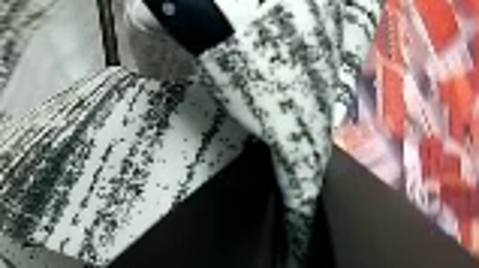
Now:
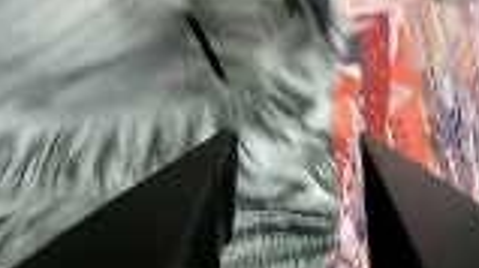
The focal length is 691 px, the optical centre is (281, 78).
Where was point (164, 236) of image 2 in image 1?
on the gripper
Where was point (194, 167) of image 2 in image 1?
on the gripper
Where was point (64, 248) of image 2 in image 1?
on the gripper
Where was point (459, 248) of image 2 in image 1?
on the gripper
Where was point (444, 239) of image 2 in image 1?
on the gripper
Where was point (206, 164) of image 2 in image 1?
on the gripper
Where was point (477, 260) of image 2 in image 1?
on the gripper
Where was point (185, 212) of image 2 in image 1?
on the gripper
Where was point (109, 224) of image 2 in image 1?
on the gripper
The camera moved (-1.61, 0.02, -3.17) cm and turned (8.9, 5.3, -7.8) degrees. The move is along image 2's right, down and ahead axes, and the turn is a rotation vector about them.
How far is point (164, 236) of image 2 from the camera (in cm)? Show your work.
In image 1: it moves with the camera, so can't triangulate
Depth ~ 11.2 cm
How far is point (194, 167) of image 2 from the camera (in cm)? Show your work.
In image 1: it moves with the camera, so can't triangulate
Depth ~ 14.0 cm
